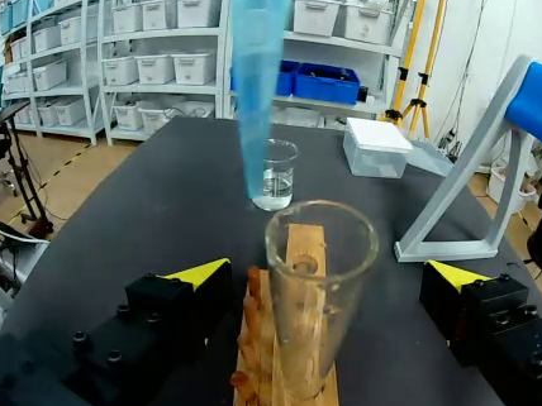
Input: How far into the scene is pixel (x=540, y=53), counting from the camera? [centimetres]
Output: 131.7 cm.
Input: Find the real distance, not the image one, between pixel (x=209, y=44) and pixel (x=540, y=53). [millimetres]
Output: 3307 mm.
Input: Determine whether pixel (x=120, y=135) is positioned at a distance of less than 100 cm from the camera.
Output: No.
